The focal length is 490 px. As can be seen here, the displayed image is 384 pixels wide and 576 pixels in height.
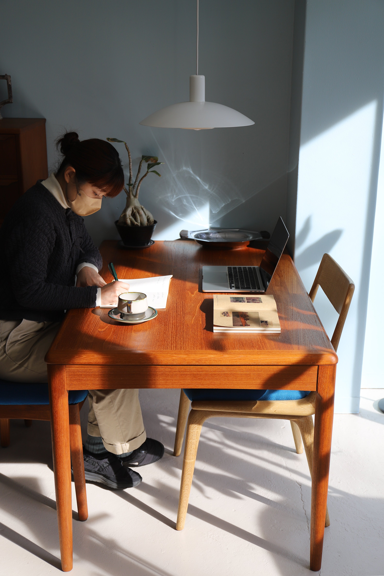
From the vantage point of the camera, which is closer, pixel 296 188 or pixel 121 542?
pixel 121 542

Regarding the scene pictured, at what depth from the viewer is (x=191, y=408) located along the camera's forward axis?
187 centimetres

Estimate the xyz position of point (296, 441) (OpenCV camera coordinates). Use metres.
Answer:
(0.46, 0.68, 2.17)

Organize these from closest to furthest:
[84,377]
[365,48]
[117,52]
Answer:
1. [84,377]
2. [365,48]
3. [117,52]

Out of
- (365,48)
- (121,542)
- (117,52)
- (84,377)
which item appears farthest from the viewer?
(117,52)

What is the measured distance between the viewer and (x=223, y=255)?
2.46 m

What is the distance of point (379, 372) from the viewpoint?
2.72 meters

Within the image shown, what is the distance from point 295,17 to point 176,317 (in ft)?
5.61

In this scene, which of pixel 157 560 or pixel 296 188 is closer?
pixel 157 560

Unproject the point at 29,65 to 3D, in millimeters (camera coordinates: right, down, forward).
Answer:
(-841, -1153, 2557)

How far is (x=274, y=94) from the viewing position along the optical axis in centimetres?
258

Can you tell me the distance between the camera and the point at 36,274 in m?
1.68

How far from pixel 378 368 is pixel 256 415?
4.22 ft

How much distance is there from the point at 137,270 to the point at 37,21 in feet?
4.60

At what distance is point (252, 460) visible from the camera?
2.17m

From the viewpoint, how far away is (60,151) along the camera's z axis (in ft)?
7.59

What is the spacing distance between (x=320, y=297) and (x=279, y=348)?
3.55ft

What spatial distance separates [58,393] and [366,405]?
1766 mm

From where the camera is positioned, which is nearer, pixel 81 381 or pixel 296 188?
pixel 81 381

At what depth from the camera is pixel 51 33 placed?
8.24ft

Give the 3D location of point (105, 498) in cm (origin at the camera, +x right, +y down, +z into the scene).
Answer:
(-34, 83, 194)

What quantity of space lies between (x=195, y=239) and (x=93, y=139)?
950 mm

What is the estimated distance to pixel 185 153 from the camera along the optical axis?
8.84ft
